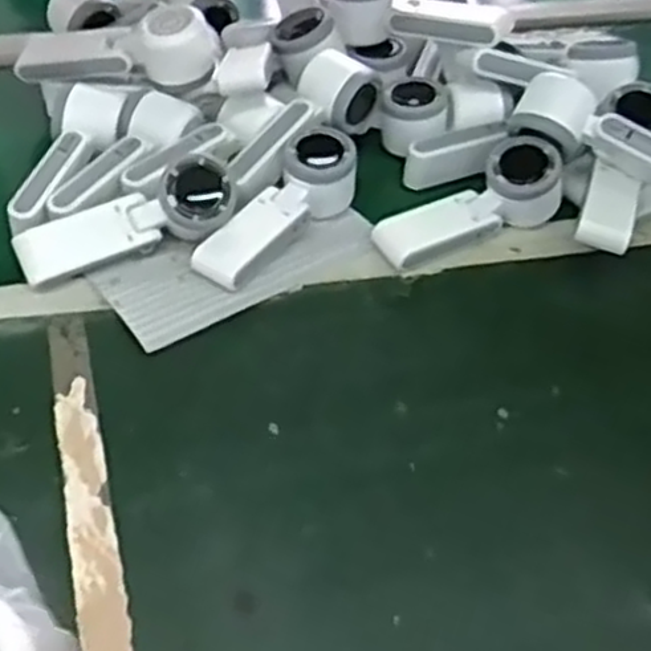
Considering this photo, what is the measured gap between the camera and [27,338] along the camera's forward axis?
0.62 m

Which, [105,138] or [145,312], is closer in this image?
[145,312]

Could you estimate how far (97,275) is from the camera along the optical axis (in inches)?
26.45

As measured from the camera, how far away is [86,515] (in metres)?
0.55

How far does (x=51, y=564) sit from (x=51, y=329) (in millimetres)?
171

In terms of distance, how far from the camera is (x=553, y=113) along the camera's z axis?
74.3cm

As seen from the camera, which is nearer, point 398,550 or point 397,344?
point 398,550

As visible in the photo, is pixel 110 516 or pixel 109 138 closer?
pixel 110 516

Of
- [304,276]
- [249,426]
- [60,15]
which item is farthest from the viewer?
[60,15]

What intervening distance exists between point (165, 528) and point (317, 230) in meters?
0.28

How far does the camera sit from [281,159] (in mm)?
728

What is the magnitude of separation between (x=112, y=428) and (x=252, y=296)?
145 mm

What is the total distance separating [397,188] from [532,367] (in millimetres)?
207

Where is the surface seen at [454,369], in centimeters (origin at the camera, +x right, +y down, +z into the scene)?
(9.1, 3.1, 66.4)

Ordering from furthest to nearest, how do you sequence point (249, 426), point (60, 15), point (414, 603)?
point (60, 15) > point (249, 426) > point (414, 603)

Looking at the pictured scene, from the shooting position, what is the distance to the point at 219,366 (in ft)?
2.06

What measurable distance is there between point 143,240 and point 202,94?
0.545 feet

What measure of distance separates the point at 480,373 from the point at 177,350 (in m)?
0.22

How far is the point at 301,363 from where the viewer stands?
63.7 cm

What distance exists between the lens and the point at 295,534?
0.56 metres

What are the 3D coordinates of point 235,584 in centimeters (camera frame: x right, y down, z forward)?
(-5.2, 14.8, 53.5)

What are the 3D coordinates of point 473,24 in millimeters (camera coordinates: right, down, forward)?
(126, -254, 777)

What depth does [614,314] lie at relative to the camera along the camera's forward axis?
726mm
